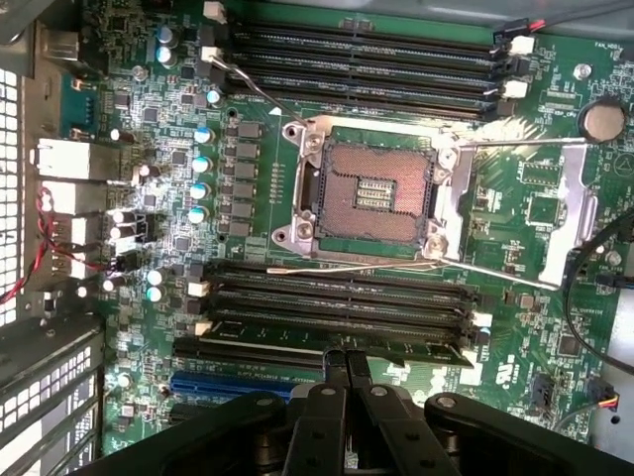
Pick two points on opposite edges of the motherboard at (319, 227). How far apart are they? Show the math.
Actual size ≈ 27.2 cm
Edge pixels: (100, 227), (602, 227)
Size in pixels = 602 − 100 = 502 px
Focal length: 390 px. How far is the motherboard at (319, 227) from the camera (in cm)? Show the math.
Distance = focal length × actual size ÷ size in pixels = 390 × 27.2 ÷ 502 = 21.1 cm
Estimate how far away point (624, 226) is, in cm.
20.5
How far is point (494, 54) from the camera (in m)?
0.193
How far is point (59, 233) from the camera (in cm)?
19.7
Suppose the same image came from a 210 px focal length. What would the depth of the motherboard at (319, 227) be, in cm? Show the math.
Distance = focal length × actual size ÷ size in pixels = 210 × 27.2 ÷ 502 = 11.4 cm
